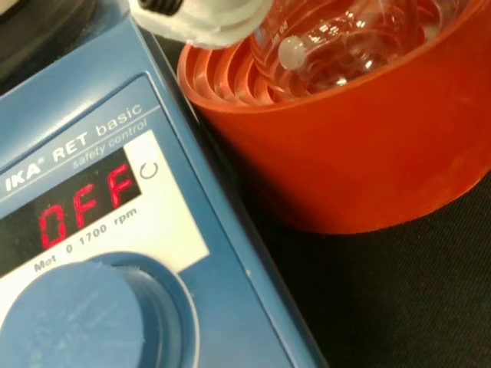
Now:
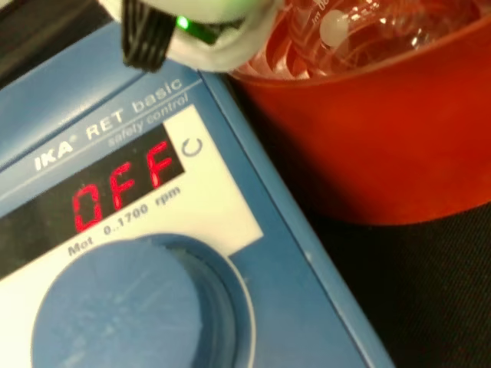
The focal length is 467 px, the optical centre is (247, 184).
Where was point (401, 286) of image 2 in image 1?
[348, 293]
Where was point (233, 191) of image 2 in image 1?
[184, 212]
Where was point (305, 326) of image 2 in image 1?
[242, 337]
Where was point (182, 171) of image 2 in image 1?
[139, 193]
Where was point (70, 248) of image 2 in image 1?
[36, 265]
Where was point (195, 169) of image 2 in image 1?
[150, 191]
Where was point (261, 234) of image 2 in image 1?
[207, 253]
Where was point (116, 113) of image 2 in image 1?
[81, 136]
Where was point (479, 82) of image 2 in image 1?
[408, 108]
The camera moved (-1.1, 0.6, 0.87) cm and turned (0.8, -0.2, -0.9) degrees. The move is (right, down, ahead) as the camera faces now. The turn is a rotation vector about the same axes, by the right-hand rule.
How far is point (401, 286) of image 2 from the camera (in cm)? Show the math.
In image 1: (348, 293)
Lens distortion: small
Corrected for the turn = (348, 293) rotated by (-0.8, 0.2, 0.9) degrees = (348, 302)
Shift in x = 348 - 401 = -53 px
Pixels from centre = 348 - 247 = 101 px
Depth = (focal length × move right - pixels from centre × move ahead) / shift = (467 × (-1.1) - 101 × 0.87) / (-53) = (-513.7 - 87.87) / (-53) = -601.57 / (-53) = 11.4 cm
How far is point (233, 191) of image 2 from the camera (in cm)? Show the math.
In image 1: (184, 212)
Lens distortion: small
Corrected for the turn = (184, 212) rotated by (-0.8, 0.2, 0.9) degrees = (185, 218)
Shift in x = 185 - 233 = -48 px
Pixels from centre = 185 - 247 = -62 px
Depth = (focal length × move right - pixels from centre × move ahead) / shift = (467 × (-1.1) - (-62) × 0.87) / (-48) = (-513.7 - (-53.94)) / (-48) = -459.76 / (-48) = 9.6 cm
